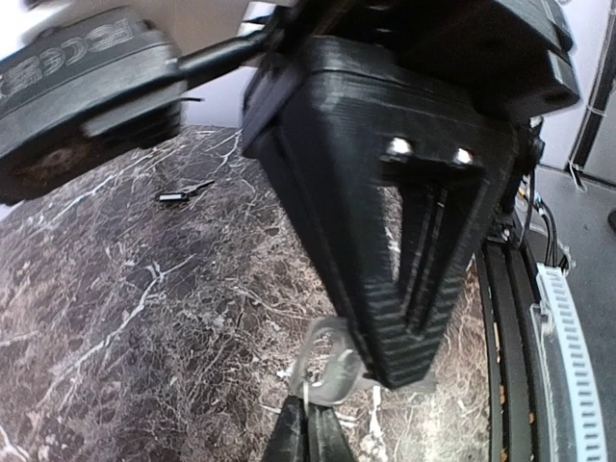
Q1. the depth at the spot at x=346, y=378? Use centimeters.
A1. Around 8.2 cm.

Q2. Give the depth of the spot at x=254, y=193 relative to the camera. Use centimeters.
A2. Approximately 44.3 cm.

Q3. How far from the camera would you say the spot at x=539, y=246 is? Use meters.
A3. It's 0.361 m away.

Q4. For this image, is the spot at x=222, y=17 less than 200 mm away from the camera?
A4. Yep.

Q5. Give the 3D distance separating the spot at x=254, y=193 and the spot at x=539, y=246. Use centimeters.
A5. approx 39.6 cm

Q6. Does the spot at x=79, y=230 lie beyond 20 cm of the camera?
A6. Yep.

